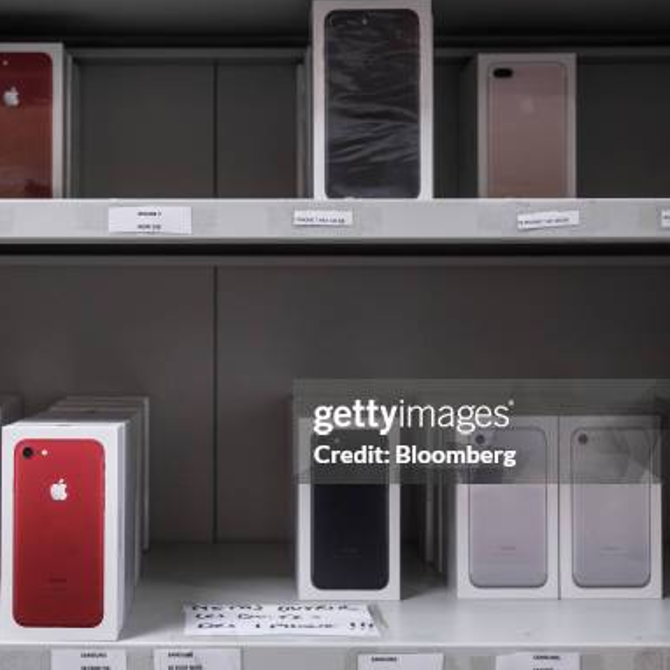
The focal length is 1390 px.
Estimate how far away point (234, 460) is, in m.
1.297
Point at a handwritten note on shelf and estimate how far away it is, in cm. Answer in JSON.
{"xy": [281, 620], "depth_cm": 102.8}
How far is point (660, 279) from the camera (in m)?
1.288
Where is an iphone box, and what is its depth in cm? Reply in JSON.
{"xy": [69, 527], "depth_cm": 101.1}
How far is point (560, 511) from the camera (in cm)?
111.1
